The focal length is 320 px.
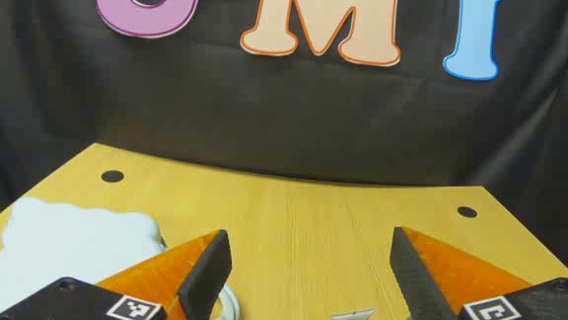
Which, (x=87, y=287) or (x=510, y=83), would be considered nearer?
(x=87, y=287)

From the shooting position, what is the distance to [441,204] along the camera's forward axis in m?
0.753

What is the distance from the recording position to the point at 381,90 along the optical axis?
2.111ft

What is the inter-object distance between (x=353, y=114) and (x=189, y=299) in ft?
2.066

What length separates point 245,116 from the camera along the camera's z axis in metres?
0.681

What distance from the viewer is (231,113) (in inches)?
26.69

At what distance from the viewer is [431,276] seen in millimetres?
102

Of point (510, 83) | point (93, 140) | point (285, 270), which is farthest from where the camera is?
point (93, 140)

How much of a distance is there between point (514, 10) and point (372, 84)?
0.436 m

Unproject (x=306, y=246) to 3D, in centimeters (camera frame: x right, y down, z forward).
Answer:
(3.8, 18.7, 57.9)

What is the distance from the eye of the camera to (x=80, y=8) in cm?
52.4

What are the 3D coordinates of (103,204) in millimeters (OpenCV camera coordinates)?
(-361, 119, 558)

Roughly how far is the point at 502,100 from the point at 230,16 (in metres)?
0.695

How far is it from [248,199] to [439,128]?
0.484 metres

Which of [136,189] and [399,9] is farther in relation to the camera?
[136,189]

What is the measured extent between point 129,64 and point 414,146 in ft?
2.311

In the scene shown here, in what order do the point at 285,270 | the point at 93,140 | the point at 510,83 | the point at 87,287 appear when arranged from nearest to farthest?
the point at 87,287, the point at 285,270, the point at 510,83, the point at 93,140

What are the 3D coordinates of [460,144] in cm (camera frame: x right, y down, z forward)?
(45.2, -2.8, 72.6)

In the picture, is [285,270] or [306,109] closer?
[285,270]

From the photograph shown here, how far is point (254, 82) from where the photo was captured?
2.074 feet

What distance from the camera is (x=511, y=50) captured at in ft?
1.915

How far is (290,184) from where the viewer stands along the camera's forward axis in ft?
2.533

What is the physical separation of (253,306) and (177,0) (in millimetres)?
623
